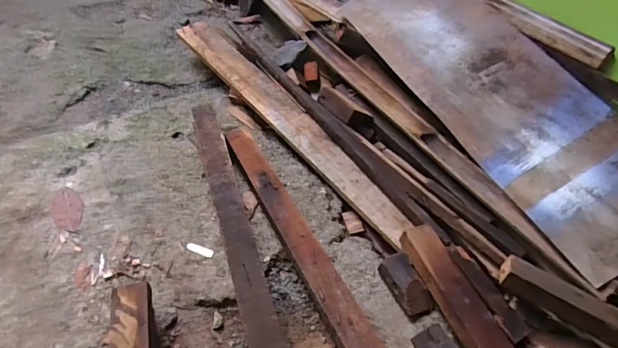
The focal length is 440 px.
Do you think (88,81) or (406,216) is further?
(88,81)

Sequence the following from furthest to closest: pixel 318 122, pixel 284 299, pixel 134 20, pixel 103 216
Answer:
1. pixel 134 20
2. pixel 318 122
3. pixel 103 216
4. pixel 284 299

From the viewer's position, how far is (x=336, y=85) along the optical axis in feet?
4.120

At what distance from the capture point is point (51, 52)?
1387 millimetres

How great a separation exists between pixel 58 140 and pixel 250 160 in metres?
0.526

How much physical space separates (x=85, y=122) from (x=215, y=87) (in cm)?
36.6

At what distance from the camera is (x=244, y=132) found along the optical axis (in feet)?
3.543

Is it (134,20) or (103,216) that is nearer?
(103,216)

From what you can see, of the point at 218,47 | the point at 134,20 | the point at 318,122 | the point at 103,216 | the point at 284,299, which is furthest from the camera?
the point at 134,20

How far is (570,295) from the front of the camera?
2.463 feet

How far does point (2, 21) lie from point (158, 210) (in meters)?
1.029

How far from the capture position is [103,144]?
44.72 inches

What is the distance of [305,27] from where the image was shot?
1289 millimetres

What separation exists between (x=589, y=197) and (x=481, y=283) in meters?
0.282

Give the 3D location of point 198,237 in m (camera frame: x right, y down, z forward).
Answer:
(-0.240, 0.139, 0.954)

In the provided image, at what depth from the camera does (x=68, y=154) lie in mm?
1108

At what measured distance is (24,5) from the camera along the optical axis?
1587 mm

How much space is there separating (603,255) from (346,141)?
0.559m

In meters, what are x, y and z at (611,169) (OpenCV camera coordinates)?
(0.593, -0.009, 0.860)

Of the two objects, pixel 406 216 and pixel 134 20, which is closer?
pixel 406 216

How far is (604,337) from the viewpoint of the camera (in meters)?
0.728

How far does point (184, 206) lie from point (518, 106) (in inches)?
30.90

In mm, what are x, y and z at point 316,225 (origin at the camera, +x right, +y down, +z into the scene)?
(16, 114, 970)
